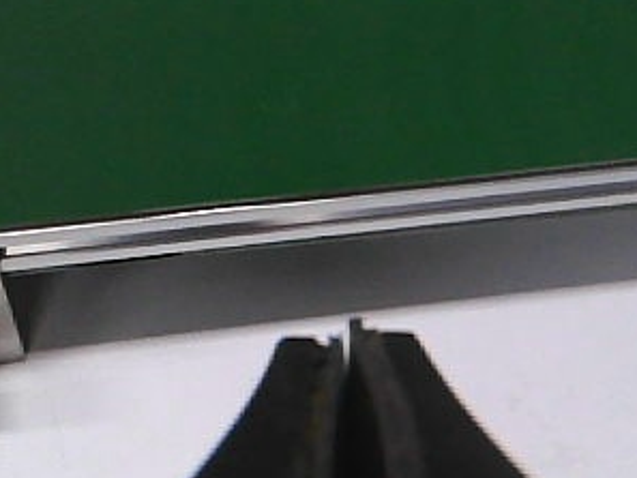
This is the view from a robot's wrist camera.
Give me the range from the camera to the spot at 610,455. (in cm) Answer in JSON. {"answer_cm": 35.7}
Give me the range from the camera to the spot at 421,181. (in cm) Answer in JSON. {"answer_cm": 33.2}
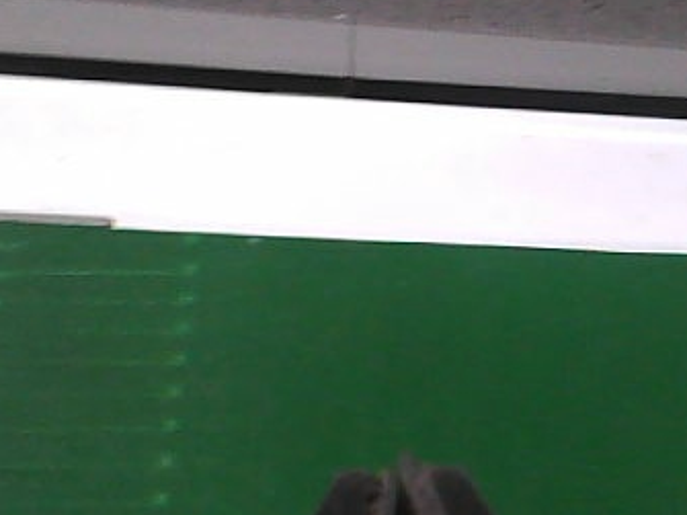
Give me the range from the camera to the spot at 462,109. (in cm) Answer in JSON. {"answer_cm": 59.0}
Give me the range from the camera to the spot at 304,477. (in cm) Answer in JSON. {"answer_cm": 34.5}
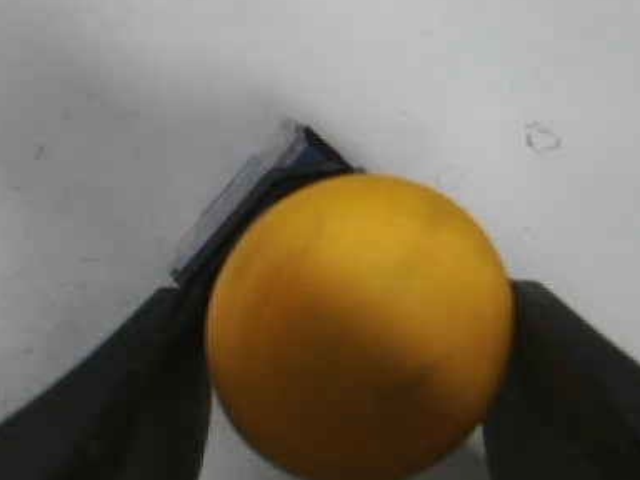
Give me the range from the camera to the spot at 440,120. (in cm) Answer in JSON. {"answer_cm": 17.3}
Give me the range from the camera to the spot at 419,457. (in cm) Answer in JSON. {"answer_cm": 10.2}
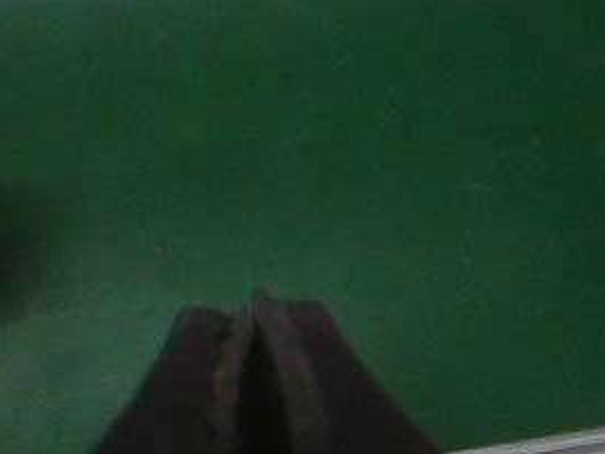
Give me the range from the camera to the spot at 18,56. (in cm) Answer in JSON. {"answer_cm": 30.0}
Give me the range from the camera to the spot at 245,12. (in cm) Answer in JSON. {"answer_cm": 30.6}
